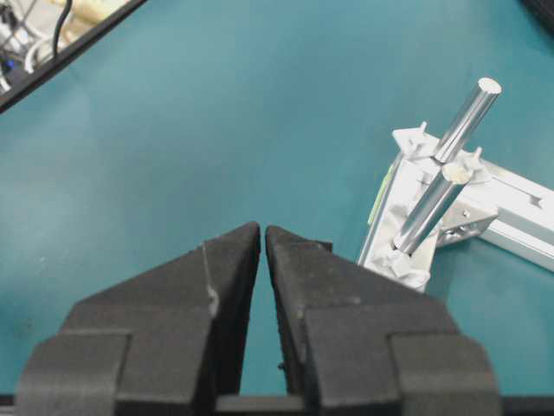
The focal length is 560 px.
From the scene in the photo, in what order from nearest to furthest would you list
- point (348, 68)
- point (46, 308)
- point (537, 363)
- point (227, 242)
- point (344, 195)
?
point (227, 242)
point (46, 308)
point (537, 363)
point (344, 195)
point (348, 68)

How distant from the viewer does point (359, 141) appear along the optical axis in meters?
0.361

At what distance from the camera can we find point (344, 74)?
16.15 inches

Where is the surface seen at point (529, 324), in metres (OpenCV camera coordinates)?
(0.132, 0.056, 0.290)

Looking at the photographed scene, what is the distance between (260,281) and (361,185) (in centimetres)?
9.8

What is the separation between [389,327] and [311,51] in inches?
14.46

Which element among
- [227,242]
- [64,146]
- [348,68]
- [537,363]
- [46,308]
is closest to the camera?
[227,242]

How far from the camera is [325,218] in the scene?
12.16 inches

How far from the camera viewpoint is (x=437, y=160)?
305 millimetres

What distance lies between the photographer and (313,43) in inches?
16.86

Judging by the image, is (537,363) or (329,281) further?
(537,363)

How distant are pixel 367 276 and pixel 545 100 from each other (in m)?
0.414

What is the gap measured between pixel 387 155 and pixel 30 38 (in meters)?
0.235

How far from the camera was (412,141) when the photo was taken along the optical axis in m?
0.307

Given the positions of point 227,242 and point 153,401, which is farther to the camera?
point 227,242

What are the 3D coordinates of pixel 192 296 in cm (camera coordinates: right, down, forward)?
(-1.3, 1.3, 8.9)

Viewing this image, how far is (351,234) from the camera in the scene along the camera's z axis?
306 millimetres

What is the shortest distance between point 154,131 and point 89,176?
0.168 feet

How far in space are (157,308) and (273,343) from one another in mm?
175

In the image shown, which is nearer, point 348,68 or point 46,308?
point 46,308

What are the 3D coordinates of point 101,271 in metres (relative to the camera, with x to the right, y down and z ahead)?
(-0.078, 0.025, 0.255)

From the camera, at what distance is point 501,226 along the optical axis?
0.303 metres

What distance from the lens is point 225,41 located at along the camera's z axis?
403 millimetres
